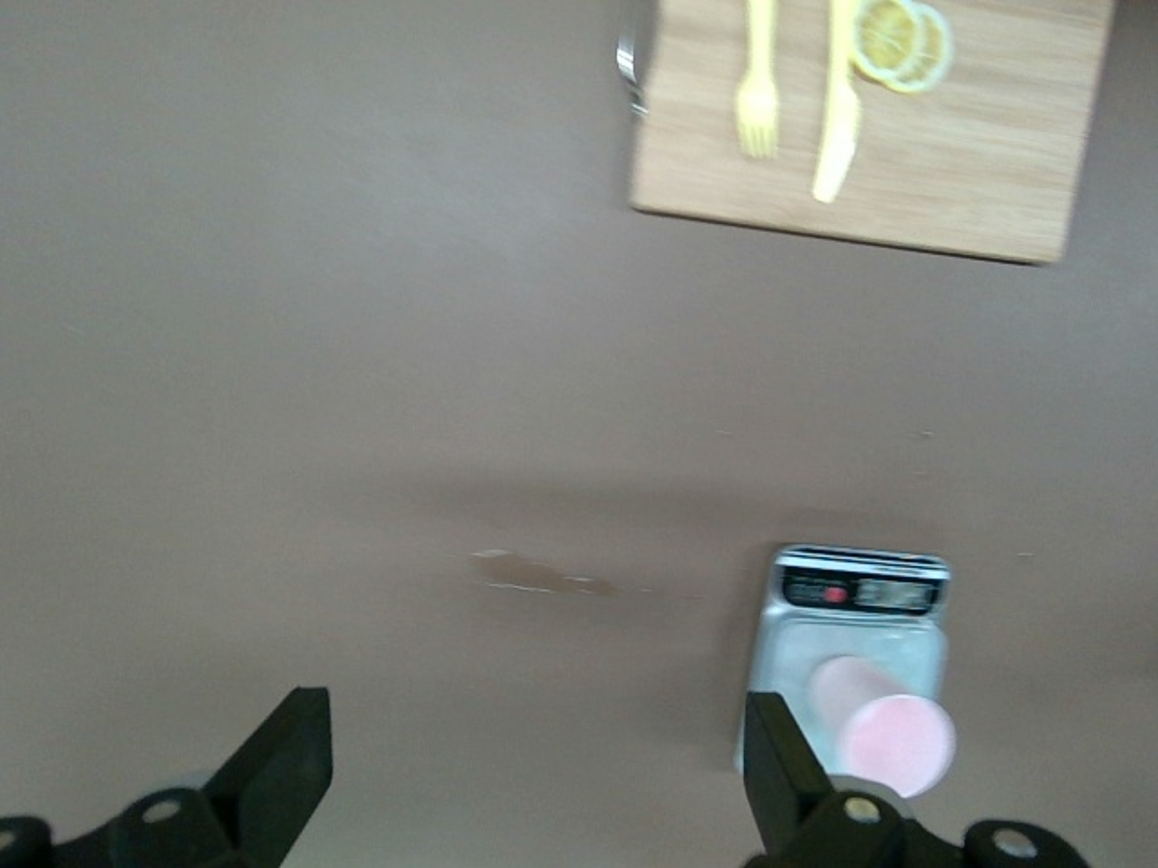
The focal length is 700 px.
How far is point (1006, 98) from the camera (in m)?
0.51
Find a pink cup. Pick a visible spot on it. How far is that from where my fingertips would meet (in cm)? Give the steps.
Where the fingertips would meet: pixel (540, 706), depth ~ 16.4 cm
Pink cup: pixel (894, 740), depth ~ 46.8 cm
Forward = object depth - fingertip depth = 46.8 - 16.4 = 30.4 cm
Right of the fingertips ~ 21.9 cm
Down from the fingertips ~ 13.9 cm
Distance = sqrt(forward**2 + right**2 + down**2) = sqrt(30.4**2 + 21.9**2 + 13.9**2) = 40.0 cm
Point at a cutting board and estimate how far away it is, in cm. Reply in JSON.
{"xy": [967, 167], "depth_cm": 51.9}
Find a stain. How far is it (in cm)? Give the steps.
Position in the image: (509, 570)
Opposite edges: (475, 565), (610, 582)
Apparent size = sqrt((610 - 475)**2 + (582 - 565)**2) = 136 px
True size ~ 10.7 cm
Distance = focal length * true size / apparent size = 700 * 10.7 / 136 = 55.1 cm
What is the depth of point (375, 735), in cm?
56.4
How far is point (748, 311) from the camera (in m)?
0.53
